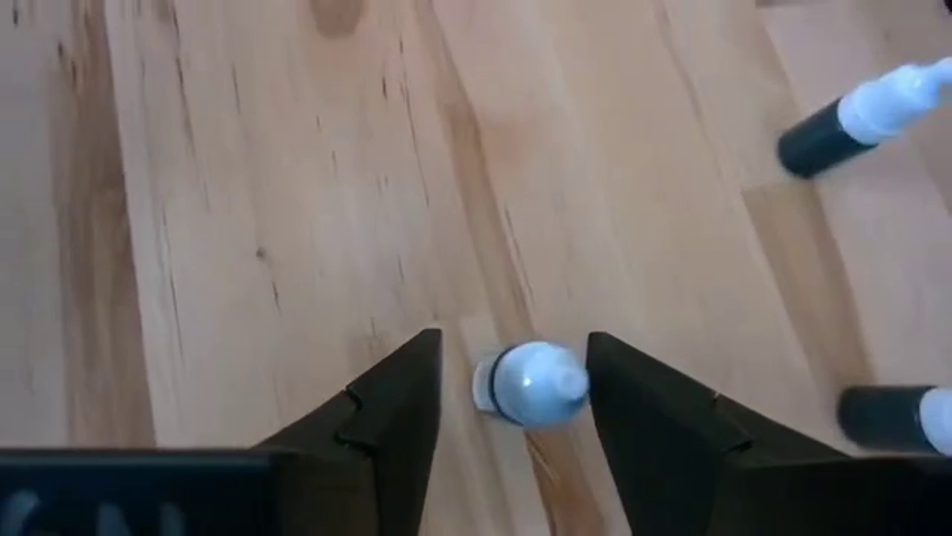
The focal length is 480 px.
How far off is the small dropper bottle from whoever took this picture?
A) 5.0 cm
B) 16.7 cm
C) 9.2 cm
C
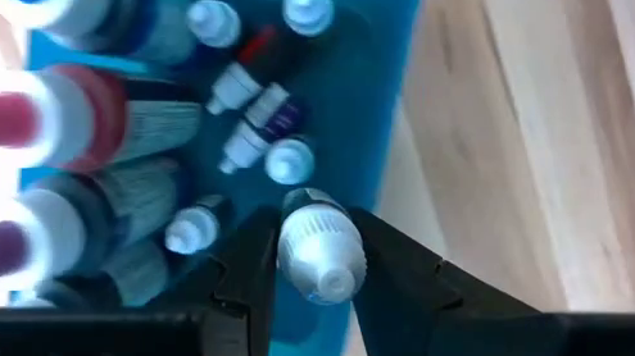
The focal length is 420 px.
How far off is the food coloring bottles at (281, 118) from whoever took this picture?
A) 4.0 cm
B) 17.4 cm
C) 8.3 cm
B
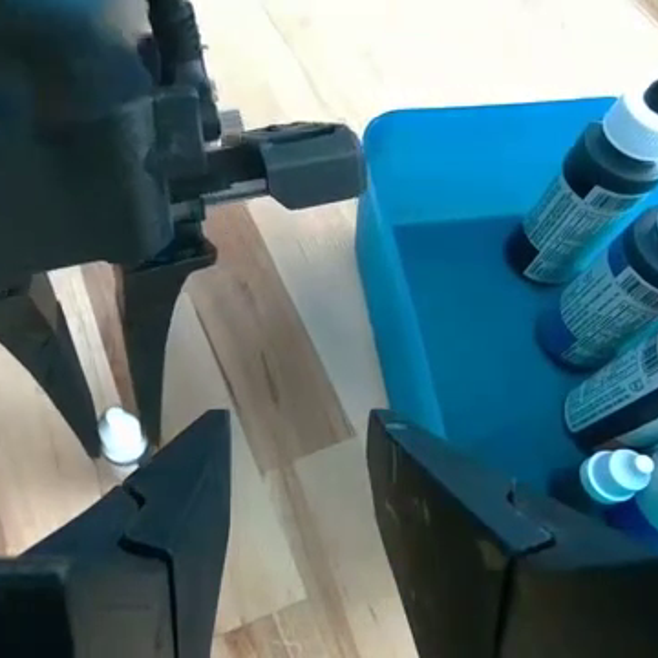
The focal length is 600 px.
How far off is the teal box at (496, 238) from whoever took this picture?
A) 15.4 cm
B) 29.5 cm
B
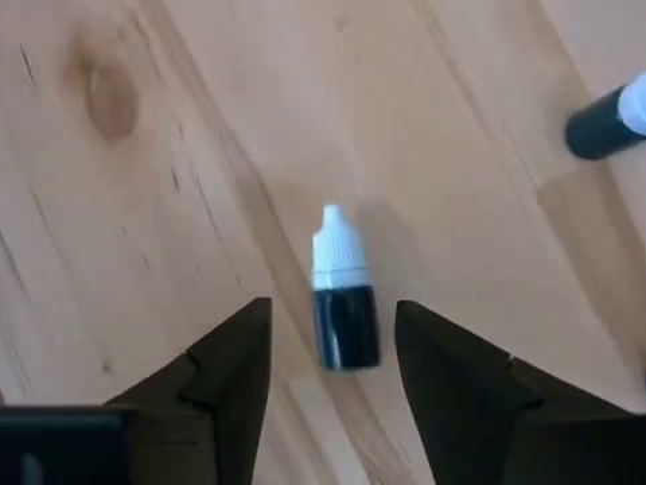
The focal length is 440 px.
How far off is the dark bottle at (342, 302) from whoever took this picture?
A) 12.7 cm
B) 4.0 cm
C) 7.1 cm
D) 22.5 cm
A
